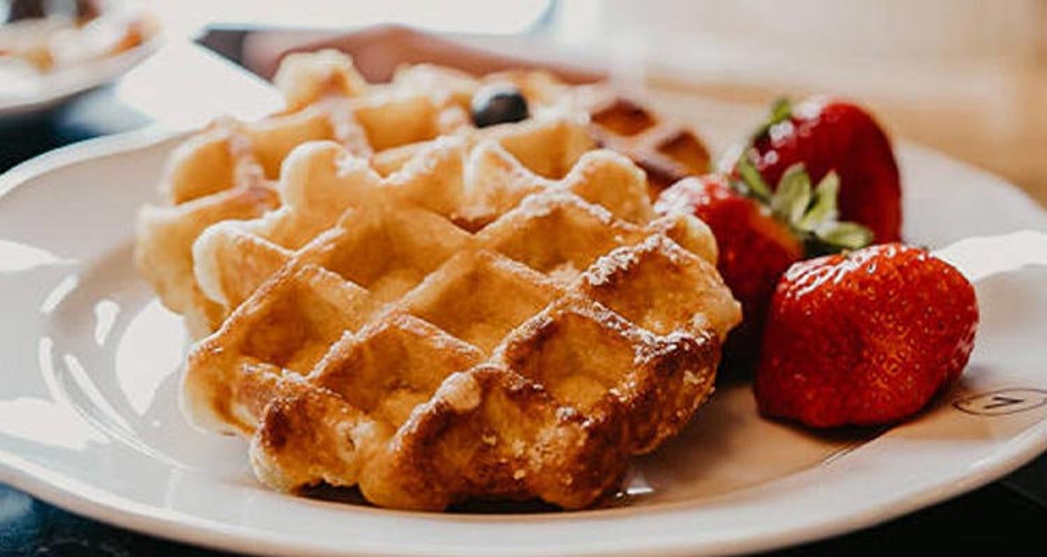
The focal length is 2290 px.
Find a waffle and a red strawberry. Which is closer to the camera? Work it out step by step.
Waffle: at (383, 140), depth ≈ 45.6 cm
Red strawberry: at (864, 338), depth ≈ 37.4 cm
Comparison: 37.4 < 45.6
Closer to the camera: red strawberry
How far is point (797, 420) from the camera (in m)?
0.39
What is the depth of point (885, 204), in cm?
45.0
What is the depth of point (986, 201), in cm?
46.1
